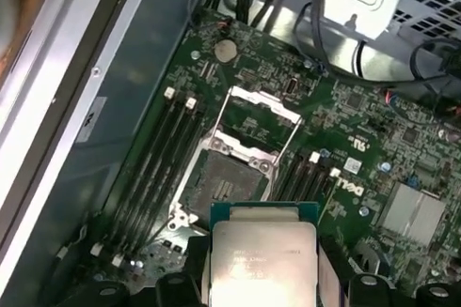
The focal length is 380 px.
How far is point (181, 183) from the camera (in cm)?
32.8
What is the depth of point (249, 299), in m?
0.148
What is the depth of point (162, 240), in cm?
32.9
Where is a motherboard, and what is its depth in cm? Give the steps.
Pixel: (246, 123)
Endpoints: (138, 131), (460, 273)
Apparent size = sqrt((460 - 138)^2 + (273 - 131)^2) = 352 px
True size ≈ 30.7 cm
Distance from the camera = focal length * true size / apparent size = 380 * 30.7 / 352 = 33.1 cm
